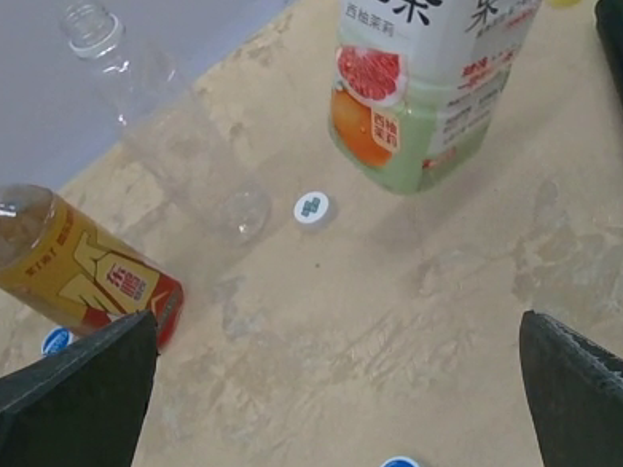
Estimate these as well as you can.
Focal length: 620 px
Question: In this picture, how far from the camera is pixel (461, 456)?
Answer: 34.6 cm.

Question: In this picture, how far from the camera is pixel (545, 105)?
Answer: 44.9 cm.

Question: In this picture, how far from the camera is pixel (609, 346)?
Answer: 34.3 cm.

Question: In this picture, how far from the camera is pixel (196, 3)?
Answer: 63.8 cm.

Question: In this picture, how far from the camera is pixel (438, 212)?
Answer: 43.9 cm.

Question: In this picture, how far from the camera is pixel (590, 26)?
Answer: 47.2 cm.

